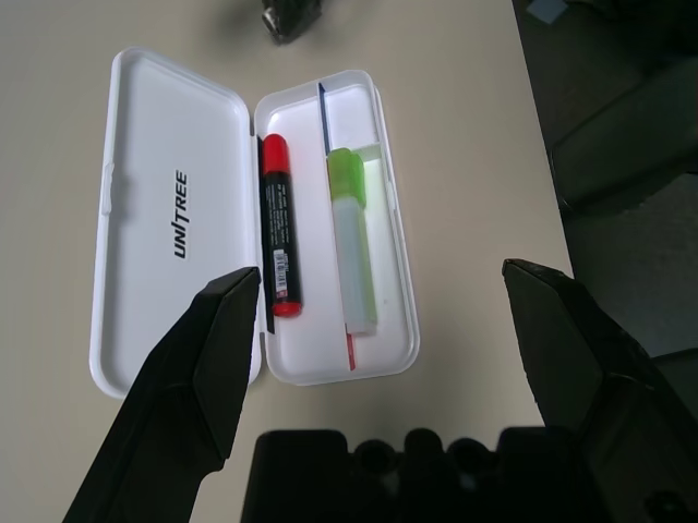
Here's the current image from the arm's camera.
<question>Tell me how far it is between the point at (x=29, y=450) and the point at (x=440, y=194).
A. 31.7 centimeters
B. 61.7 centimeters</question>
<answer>A.</answer>
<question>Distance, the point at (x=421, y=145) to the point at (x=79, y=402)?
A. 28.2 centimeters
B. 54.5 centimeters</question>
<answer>A.</answer>
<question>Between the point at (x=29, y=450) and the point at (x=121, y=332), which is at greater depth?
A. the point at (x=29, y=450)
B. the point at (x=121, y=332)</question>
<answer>A.</answer>
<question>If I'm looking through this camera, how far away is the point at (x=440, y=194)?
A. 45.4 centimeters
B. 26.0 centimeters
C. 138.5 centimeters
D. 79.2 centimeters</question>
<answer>B.</answer>
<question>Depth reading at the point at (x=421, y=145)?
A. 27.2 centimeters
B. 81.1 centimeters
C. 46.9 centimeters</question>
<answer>A.</answer>
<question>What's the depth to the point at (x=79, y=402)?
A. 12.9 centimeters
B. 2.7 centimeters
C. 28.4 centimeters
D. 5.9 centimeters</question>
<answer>C.</answer>
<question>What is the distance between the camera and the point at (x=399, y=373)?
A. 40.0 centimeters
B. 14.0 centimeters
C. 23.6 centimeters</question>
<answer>C.</answer>
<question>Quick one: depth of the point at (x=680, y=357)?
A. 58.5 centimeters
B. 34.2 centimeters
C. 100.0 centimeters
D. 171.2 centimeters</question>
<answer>B.</answer>
